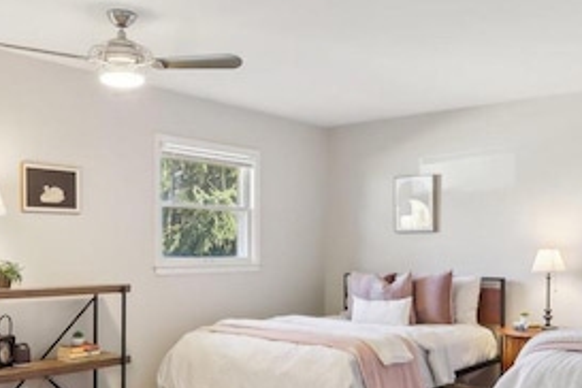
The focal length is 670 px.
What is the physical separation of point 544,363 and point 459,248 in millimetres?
2617

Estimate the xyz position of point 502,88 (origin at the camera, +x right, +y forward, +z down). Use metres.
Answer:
(1.64, 5.18, -0.81)

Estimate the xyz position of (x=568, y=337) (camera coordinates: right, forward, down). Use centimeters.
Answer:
(147, 341, 76)

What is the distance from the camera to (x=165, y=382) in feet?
15.2

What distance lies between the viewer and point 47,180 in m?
4.52

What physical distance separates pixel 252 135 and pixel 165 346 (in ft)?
6.58

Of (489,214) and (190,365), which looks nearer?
(190,365)

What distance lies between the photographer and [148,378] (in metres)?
4.98

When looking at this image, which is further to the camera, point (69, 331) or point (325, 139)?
point (325, 139)

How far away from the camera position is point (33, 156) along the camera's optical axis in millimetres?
4472

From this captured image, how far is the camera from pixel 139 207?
5048 millimetres

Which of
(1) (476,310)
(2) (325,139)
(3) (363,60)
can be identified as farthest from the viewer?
(2) (325,139)

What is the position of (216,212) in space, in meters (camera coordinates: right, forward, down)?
(-0.63, 5.76, 0.17)

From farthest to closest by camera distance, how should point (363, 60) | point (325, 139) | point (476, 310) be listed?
point (325, 139) > point (476, 310) > point (363, 60)

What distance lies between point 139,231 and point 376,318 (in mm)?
1946

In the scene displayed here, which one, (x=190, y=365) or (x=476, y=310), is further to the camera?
(x=476, y=310)

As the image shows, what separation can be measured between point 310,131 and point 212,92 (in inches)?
58.0

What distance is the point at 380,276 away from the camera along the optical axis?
580cm

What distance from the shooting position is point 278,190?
244 inches

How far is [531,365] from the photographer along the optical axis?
3235 millimetres

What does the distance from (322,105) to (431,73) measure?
4.18 feet

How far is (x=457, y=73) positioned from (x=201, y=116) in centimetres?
209

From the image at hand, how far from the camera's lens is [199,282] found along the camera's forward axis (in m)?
5.44
